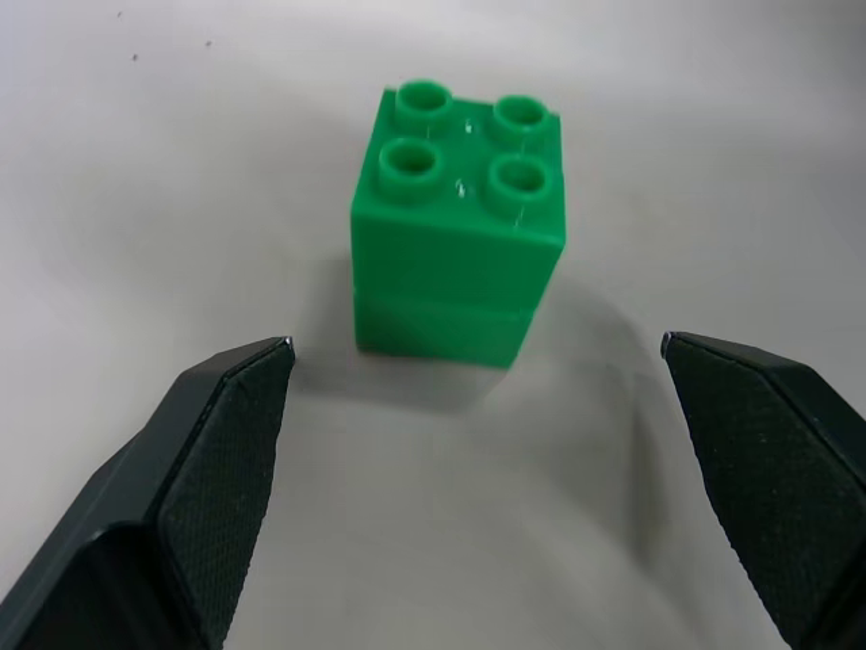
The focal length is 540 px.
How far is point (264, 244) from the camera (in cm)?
11.4
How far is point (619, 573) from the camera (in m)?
0.084
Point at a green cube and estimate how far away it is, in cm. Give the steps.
Location: (458, 206)
Opposite edges: (357, 187), (564, 235)
Apparent size = √((564 - 357)² + (235 - 187)²) = 212 px
Actual size ≈ 3.1 cm
Distance from the camera = focal length × actual size / apparent size = 540 × 3.1 / 212 = 7.9 cm
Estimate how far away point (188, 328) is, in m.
0.102
